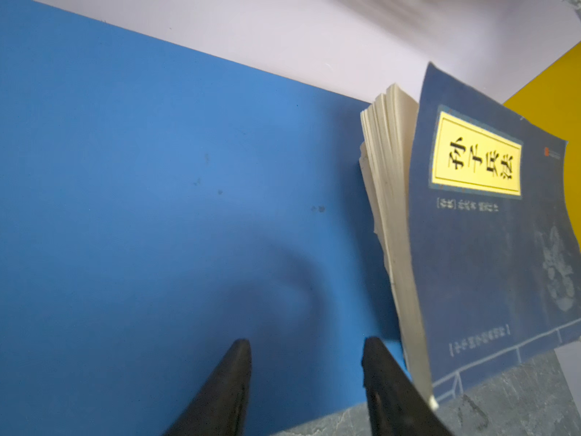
> distance camera the surface at (200, 146)
0.141 metres
> Compute the norm of the vector from the surface at (13, 223) to the surface at (354, 243).
0.155 metres
> How much distance separates the camera from the surface at (553, 81)?
0.186 metres
> For this image, determine the depth of the surface at (122, 109).
0.134 metres
> is the surface at (423, 180) closer than 0.05 metres to the camera
No
> How far into the scene is the surface at (354, 243), counting from the camera?
0.151 metres
